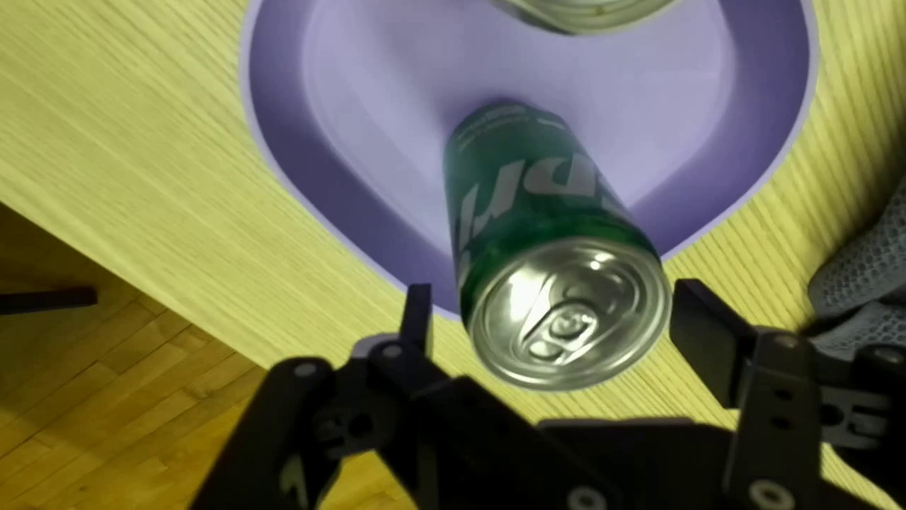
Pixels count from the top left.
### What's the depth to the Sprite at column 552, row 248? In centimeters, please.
12.8

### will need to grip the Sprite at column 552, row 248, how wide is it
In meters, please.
0.050

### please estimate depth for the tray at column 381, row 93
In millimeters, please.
212

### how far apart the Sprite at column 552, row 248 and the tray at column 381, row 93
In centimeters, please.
11.9

